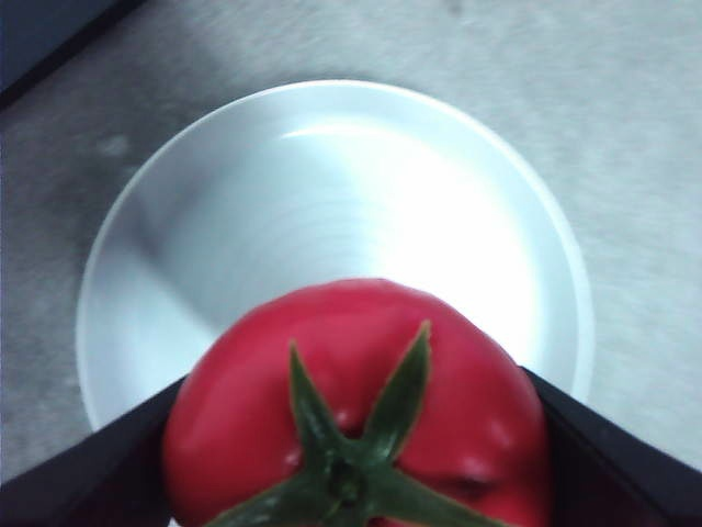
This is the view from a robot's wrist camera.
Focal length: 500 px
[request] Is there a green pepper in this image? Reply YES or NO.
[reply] NO
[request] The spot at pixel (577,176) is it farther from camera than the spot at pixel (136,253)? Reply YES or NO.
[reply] YES
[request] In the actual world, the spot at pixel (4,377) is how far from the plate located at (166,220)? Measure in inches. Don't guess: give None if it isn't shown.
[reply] 3.3 inches
